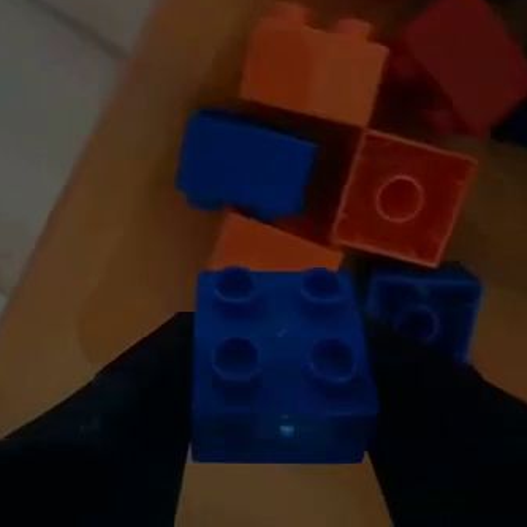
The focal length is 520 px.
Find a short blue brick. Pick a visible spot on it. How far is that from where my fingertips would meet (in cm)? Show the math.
Where the fingertips would meet: at (279, 332), depth: about 10.9 cm
Short blue brick: at (420, 299), depth: about 14.6 cm
Forward = object depth - fingertip depth = 14.6 - 10.9 = 3.7 cm
Right of the fingertips: about 4.4 cm
Down from the fingertips: about -0.3 cm
Straight-line distance = sqrt(forward^2 + right^2 + down^2) = sqrt(3.7^2 + 4.4^2 + (-0.3)^2) = 5.8 cm
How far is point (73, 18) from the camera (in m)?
0.149
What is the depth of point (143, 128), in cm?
15.7
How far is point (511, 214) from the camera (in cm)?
16.1
